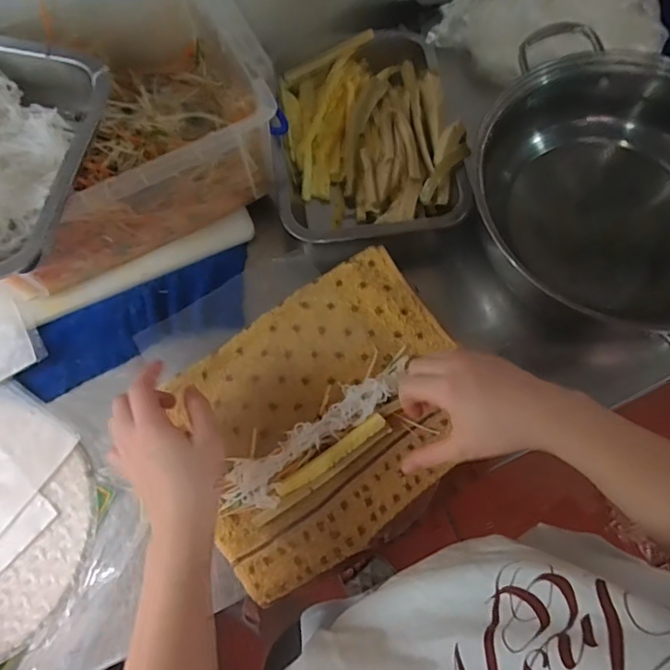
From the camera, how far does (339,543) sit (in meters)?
0.45

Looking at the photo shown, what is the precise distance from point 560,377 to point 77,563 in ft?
1.60

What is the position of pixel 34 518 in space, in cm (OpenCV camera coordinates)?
(-25.9, 15.8, 45.9)

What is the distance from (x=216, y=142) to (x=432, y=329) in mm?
258

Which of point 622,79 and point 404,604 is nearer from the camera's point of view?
point 404,604

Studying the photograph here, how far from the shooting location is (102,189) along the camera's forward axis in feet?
1.38

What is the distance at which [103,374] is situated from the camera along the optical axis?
1.658 feet

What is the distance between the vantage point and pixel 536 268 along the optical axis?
51.4 centimetres

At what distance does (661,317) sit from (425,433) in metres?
0.24

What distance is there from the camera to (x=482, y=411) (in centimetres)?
39.0

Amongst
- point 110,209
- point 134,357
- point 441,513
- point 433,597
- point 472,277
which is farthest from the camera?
point 441,513

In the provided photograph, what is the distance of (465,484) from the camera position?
1246 mm

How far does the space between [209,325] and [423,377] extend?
0.22 meters

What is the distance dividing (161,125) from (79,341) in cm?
22.0

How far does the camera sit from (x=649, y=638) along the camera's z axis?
0.22 meters

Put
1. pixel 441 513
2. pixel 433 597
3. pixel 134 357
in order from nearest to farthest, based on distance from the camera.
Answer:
pixel 433 597, pixel 134 357, pixel 441 513

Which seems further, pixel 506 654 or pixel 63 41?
pixel 63 41

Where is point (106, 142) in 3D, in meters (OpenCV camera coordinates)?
(-0.201, -0.169, 0.468)

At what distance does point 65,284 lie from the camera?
515mm

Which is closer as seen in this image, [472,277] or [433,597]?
[433,597]

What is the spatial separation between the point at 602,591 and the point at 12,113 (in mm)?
500

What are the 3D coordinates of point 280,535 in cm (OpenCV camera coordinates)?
(-4.7, 17.2, 45.5)

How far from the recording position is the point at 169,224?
506 mm
